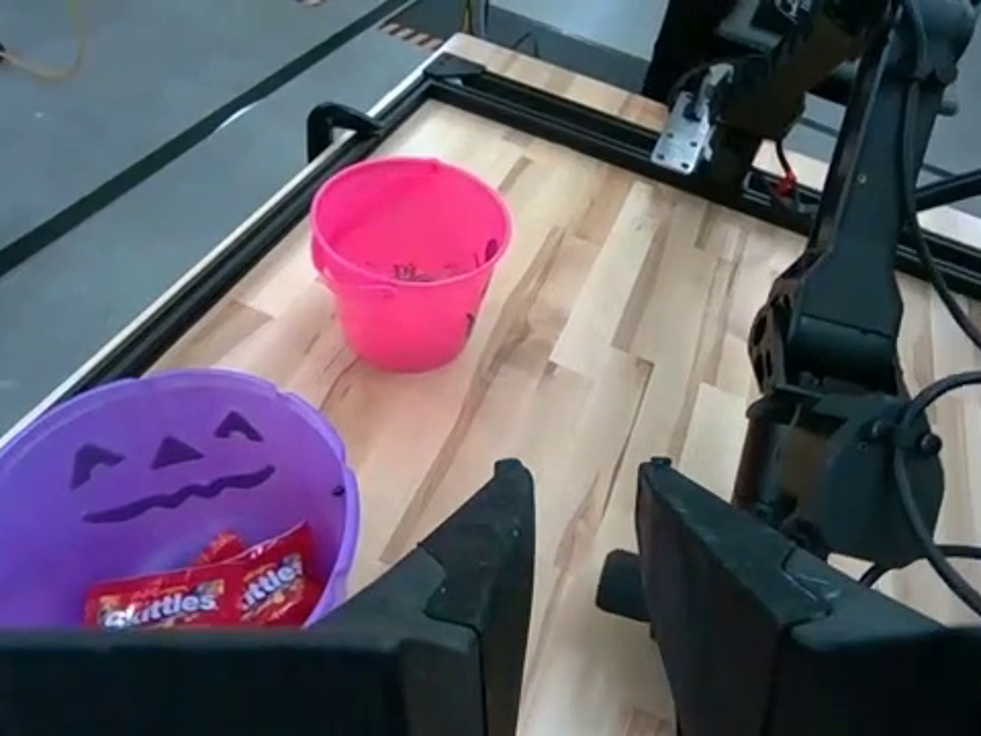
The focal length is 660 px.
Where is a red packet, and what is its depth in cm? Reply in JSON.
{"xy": [187, 595], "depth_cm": 37.6}
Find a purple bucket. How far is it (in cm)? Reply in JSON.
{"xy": [182, 456], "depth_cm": 38.6}
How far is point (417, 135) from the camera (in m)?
0.751
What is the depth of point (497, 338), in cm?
58.0
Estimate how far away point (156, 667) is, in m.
0.036
